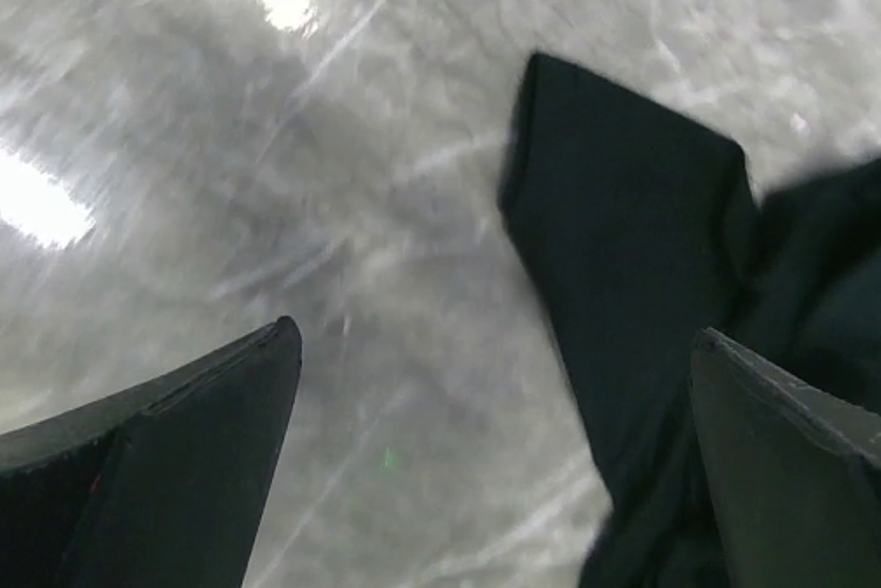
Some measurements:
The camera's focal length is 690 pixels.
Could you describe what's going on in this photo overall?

A dark piece of cloth lies on a shiny, scuffed grey surface, taking up much of the right side of the view. Two dark gripper fingers reach in from the lower left and lower right corners. Bright reflections of light show on the surface at the upper left.

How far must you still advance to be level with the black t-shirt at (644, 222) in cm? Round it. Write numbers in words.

eight centimetres

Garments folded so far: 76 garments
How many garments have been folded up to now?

76 garments

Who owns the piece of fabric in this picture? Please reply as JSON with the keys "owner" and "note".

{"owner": null, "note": "The photo doesn't show who the fabric belongs to."}

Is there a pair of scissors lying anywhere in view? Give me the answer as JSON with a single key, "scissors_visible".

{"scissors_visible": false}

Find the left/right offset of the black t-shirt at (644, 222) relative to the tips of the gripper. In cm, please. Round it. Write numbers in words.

five centimetres to the right

